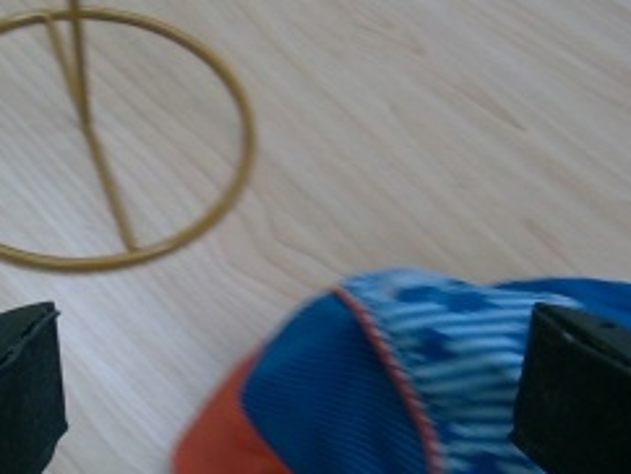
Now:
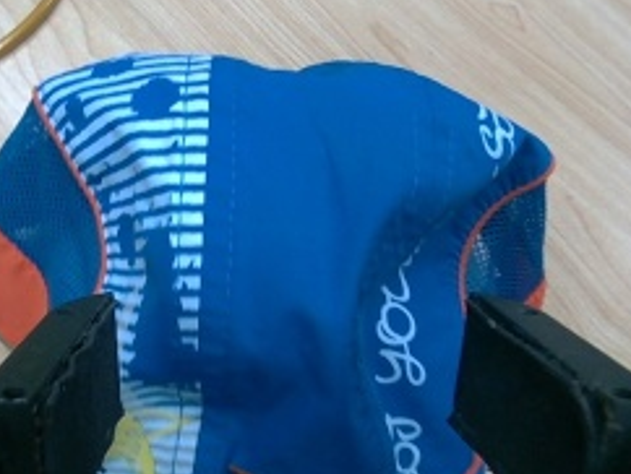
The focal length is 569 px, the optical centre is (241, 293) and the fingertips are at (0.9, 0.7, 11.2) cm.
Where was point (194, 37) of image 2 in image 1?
[368, 227]
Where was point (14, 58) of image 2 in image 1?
[203, 241]
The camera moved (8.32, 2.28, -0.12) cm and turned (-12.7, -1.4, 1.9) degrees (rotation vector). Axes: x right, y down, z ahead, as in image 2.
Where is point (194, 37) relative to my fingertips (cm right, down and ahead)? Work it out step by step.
Same point in image 1: (368, 227)
Lens distortion: small
Without the rotation = (368, 227) rotated by (12.7, 1.4, -1.9) degrees = (385, 88)
Parallax in x = 385 - 194 = 191 px
Pixels from centre = 385 - 241 = 144 px
Depth = (focal length * move right - pixels from centre * move ahead) / parallax = (569 * 8.32 - 144 * (-0.12)) / 191 = (4734.08 - (-17.28)) / 191 = 4751.36 / 191 = 24.9 cm
Right of the camera = (x - centre x) * depth / focal length = (194 - 241) * 24.9 / 569 = -2.1 cm
Down from the camera = (y - centre y) * depth / focal length = (37 - 293) * 24.9 / 569 = -11.2 cm
Offset = (right, down, depth) - fingertips = (-2.1, -11.2, 24.9) - (0.9, 0.7, 11.2) = (-3.0, -11.9, 13.7) cm
Would closing now pinch that exact spot? no
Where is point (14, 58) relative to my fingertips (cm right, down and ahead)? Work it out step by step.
Same point in image 1: (203, 241)
Lens distortion: small
Without the rotation = (203, 241) rotated by (12.7, 1.4, -1.9) degrees = (212, 110)
Parallax in x = 212 - 14 = 198 px
Pixels from centre = 212 - 241 = -29 px
Depth = (focal length * move right - pixels from centre * move ahead) / parallax = (569 * 8.32 - (-29) * (-0.12)) / 198 = (4734.08 - 3.48) / 198 = 4730.6 / 198 = 23.9 cm
Right of the camera = (x - centre x) * depth / focal length = (14 - 241) * 23.9 / 569 = -9.5 cm
Down from the camera = (y - centre y) * depth / focal length = (58 - 293) * 23.9 / 569 = -9.9 cm
Offset = (right, down, depth) - fingertips = (-9.5, -9.9, 23.9) - (0.9, 0.7, 11.2) = (-10.4, -10.6, 12.7) cm
Would closing now pinch that exact spot? no
